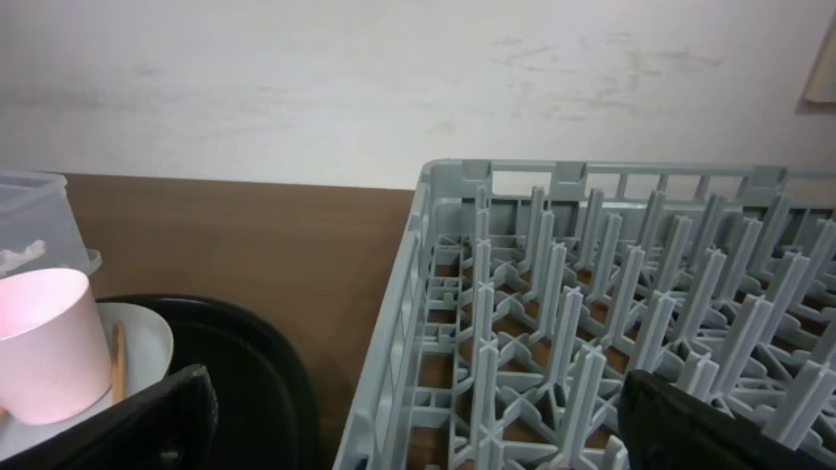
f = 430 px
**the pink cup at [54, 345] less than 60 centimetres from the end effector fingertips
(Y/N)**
Y

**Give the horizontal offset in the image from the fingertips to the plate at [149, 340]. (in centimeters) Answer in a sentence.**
Lining my fingers up with the plate at [149, 340] takes a sideways move of 21.9 centimetres to the left.

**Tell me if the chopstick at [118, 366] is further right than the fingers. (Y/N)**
N

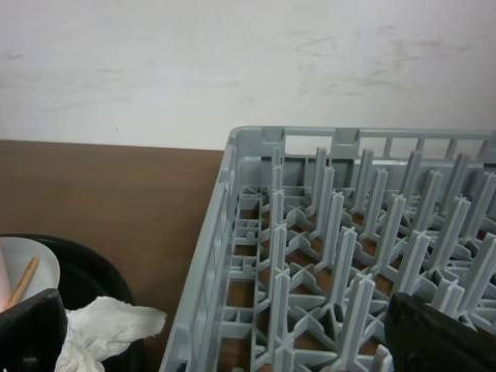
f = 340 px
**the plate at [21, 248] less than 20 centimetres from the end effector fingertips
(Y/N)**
N

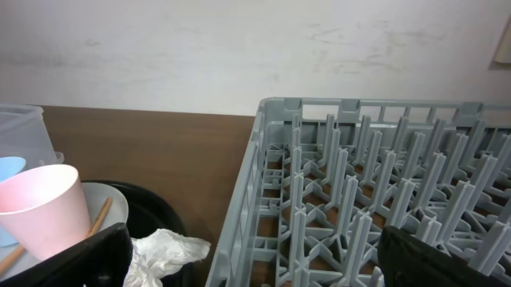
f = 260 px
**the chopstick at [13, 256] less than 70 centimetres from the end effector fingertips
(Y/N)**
Y

